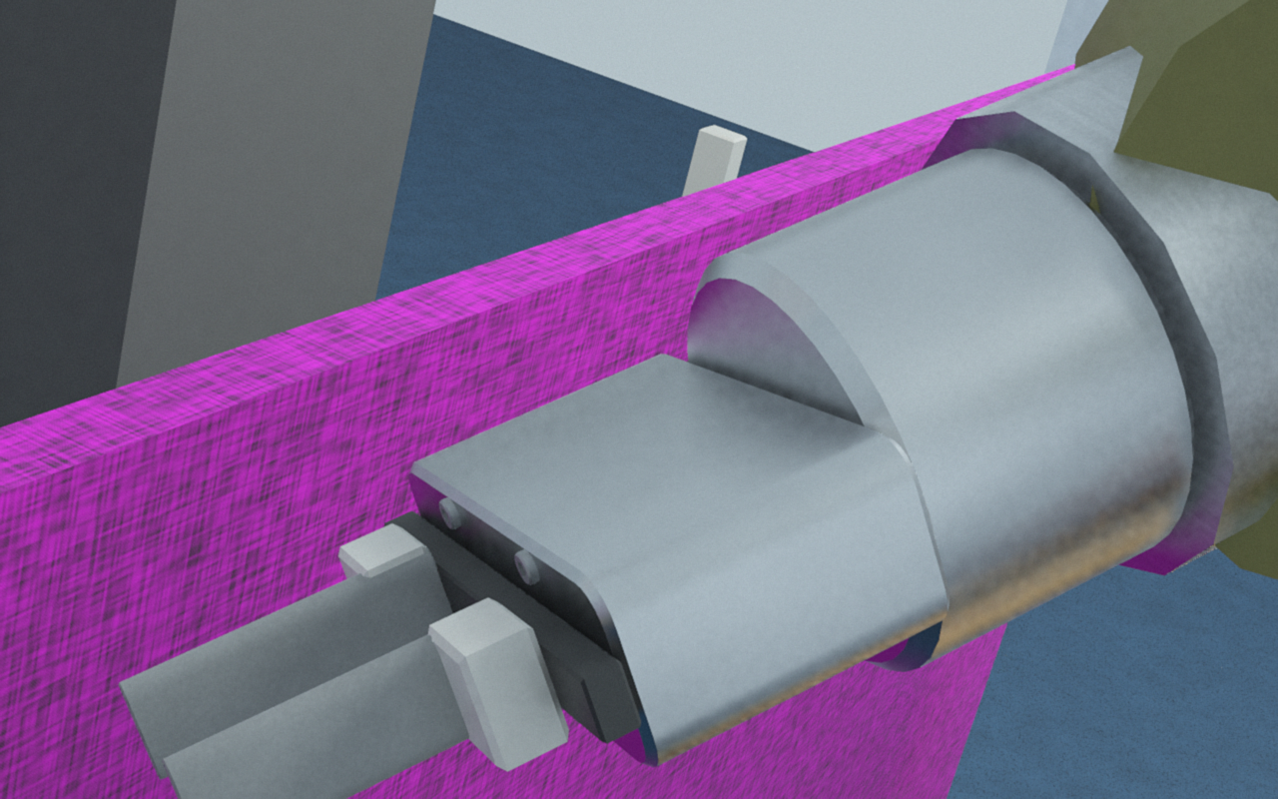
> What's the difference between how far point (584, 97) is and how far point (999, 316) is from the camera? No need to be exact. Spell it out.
Five hundred seventeen centimetres.
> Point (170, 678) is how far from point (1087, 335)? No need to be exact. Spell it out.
Fourteen centimetres.
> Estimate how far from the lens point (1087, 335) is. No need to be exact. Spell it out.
Thirty centimetres.
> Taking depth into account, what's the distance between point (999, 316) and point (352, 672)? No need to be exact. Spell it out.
Eleven centimetres.
